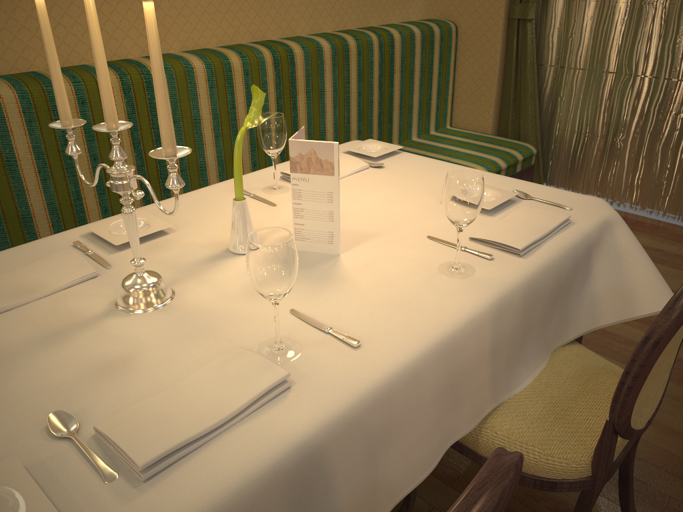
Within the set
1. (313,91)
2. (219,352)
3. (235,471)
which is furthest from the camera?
(313,91)

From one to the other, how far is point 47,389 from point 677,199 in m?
3.42

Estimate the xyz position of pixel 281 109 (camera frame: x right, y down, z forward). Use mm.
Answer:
(-292, -707, 2858)

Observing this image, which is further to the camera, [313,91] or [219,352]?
[313,91]

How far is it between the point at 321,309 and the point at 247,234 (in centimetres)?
32

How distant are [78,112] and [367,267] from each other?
141cm

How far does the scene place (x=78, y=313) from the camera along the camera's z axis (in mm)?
1188

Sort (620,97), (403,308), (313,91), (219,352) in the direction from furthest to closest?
1. (620,97)
2. (313,91)
3. (403,308)
4. (219,352)

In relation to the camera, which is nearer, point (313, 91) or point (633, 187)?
point (313, 91)

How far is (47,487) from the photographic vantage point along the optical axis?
0.80 meters

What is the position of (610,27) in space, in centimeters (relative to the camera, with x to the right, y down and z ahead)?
(151, -128, 331)

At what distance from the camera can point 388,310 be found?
1184 mm

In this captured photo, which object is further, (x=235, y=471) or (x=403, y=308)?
(x=403, y=308)

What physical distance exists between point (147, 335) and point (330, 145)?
1.80 feet

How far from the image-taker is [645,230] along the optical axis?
3308mm

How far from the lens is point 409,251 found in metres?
1.42

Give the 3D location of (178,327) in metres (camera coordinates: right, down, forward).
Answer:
(-0.31, 0.14, 1.14)

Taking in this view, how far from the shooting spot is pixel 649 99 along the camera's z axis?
3.30 m

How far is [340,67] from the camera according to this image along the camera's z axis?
3.07 m

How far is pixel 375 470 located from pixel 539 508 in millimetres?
879

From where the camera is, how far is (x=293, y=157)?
1325mm

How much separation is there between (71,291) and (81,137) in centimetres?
112

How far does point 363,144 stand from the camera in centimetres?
215
